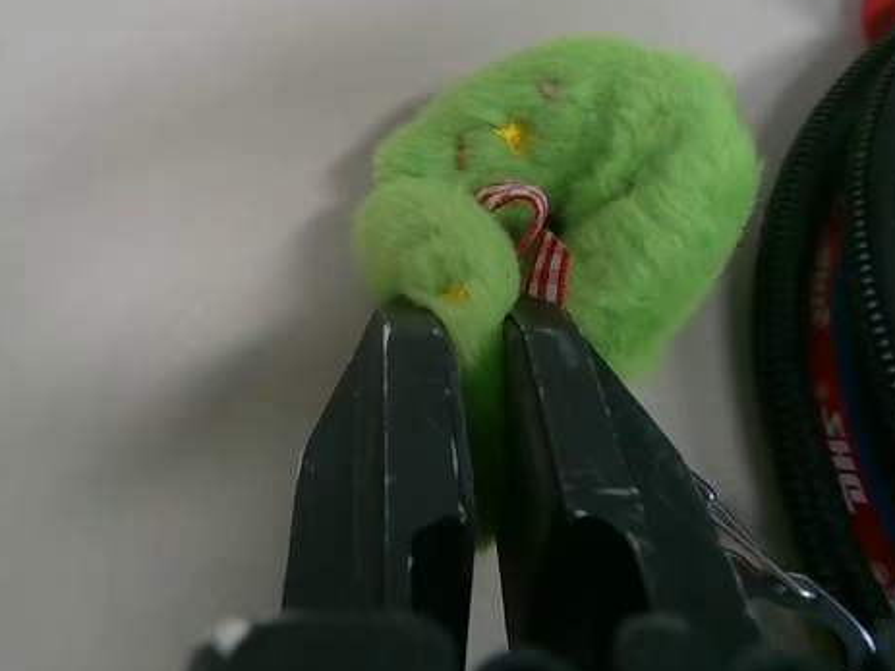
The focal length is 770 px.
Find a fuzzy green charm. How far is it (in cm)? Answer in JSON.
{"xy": [600, 161], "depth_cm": 10.4}
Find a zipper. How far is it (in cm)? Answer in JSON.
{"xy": [861, 308], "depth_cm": 10.5}
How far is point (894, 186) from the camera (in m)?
0.11
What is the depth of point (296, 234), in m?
0.12
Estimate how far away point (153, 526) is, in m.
0.10
